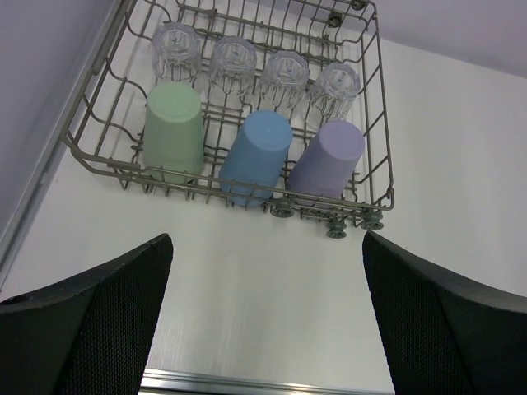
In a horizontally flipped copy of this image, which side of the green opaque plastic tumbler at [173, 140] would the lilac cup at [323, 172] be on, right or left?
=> left
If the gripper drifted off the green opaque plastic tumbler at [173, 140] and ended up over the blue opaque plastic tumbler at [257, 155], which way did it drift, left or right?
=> right
